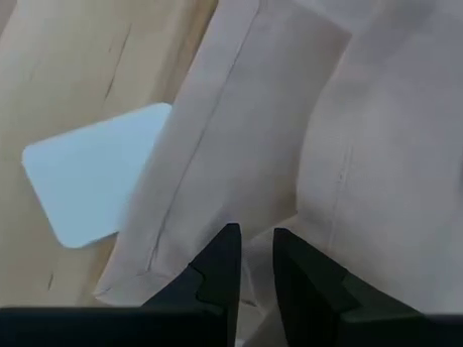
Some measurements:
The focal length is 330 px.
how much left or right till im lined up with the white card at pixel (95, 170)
0.055 m to the left
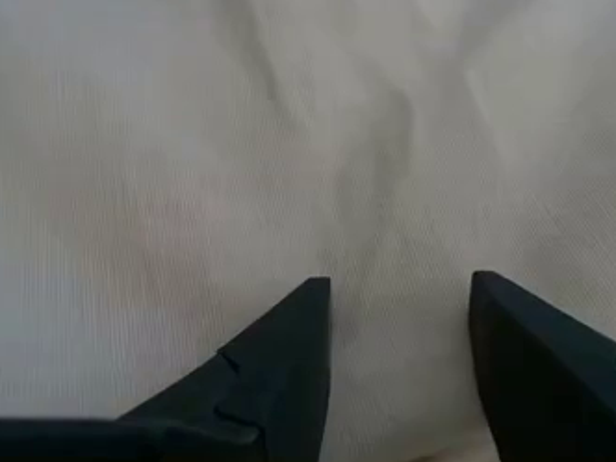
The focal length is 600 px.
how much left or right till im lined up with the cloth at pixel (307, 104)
0.020 m to the left
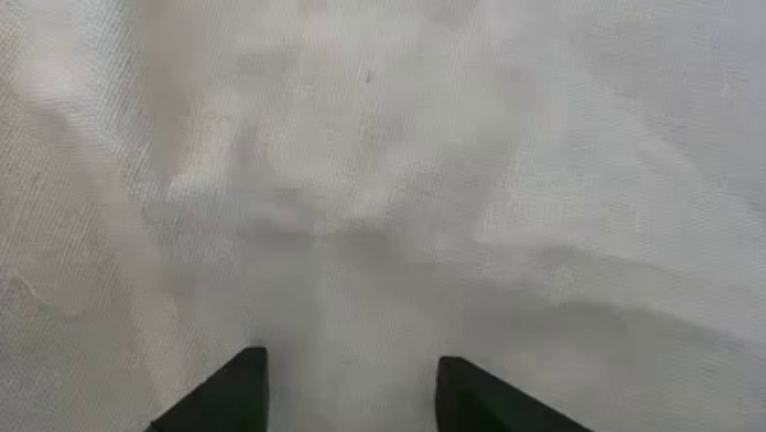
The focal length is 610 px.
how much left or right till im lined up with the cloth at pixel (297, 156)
0.011 m to the left
